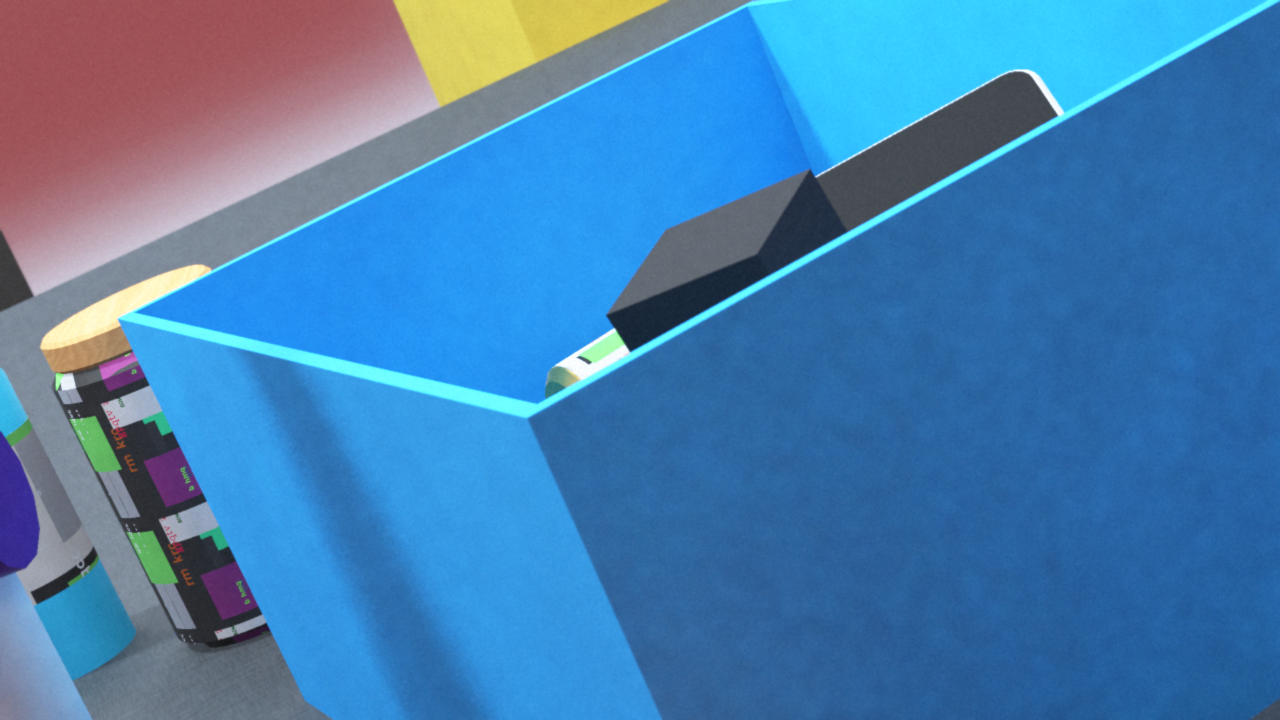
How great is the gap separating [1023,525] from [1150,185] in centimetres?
9.3

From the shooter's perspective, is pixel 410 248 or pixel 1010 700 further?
pixel 410 248

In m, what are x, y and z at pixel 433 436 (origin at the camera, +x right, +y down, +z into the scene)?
(-0.053, 0.020, 0.599)

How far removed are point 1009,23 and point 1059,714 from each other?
31.3 centimetres

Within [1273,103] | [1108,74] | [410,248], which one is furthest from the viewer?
[410,248]

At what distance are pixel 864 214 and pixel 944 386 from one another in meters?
0.162

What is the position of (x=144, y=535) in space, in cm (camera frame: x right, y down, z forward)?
(-21.6, 7.6, 102.2)

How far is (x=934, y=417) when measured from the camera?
0.575 meters

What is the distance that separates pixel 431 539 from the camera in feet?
2.130

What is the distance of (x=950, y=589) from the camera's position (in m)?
0.581

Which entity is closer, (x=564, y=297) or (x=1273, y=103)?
(x=1273, y=103)

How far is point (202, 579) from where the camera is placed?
40.13 inches

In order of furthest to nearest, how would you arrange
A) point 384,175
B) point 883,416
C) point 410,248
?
point 384,175 > point 410,248 > point 883,416

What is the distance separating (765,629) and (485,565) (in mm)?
91

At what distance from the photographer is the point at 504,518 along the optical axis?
0.580m

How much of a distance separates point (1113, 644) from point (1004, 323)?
0.091 meters

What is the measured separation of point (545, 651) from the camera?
605 millimetres

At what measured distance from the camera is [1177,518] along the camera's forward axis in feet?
2.001

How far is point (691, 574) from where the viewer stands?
549 mm

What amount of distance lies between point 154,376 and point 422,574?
0.242 m

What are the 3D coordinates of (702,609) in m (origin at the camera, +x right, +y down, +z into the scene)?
(0.015, 0.059, 0.551)

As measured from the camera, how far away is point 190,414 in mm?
855

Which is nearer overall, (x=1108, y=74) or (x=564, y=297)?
(x=1108, y=74)
